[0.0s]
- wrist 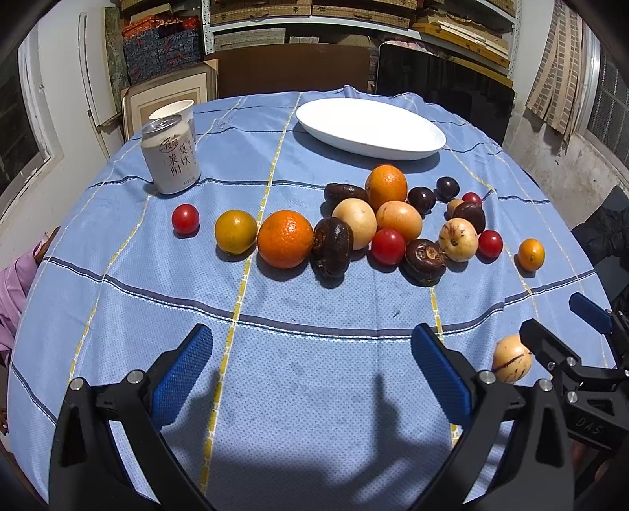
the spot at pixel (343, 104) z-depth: 0.415 metres.
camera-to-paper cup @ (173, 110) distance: 0.266 metres.
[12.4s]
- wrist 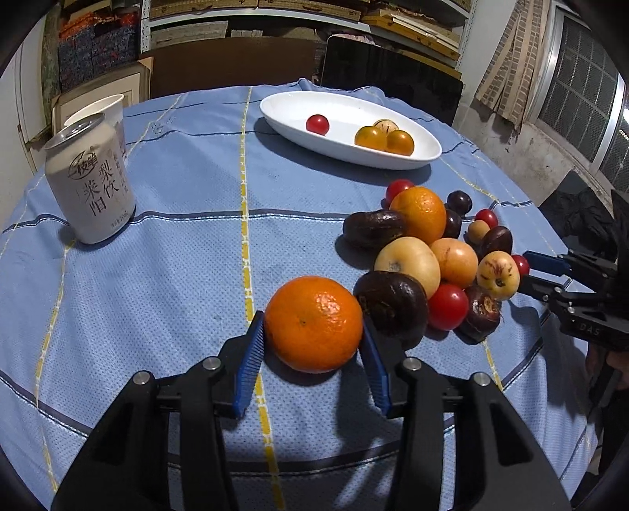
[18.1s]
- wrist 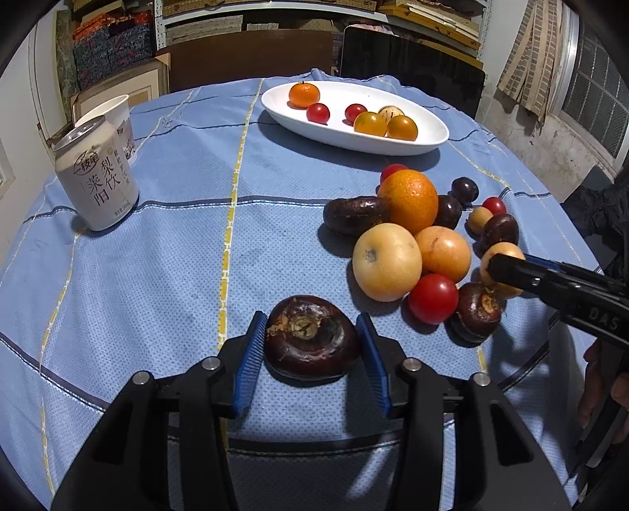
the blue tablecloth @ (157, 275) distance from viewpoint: 0.137 metres.
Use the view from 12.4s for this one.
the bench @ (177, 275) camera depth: 0.135 metres.
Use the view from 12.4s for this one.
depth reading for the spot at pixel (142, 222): 0.156 metres.
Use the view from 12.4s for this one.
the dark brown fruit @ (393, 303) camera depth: 0.107 metres.
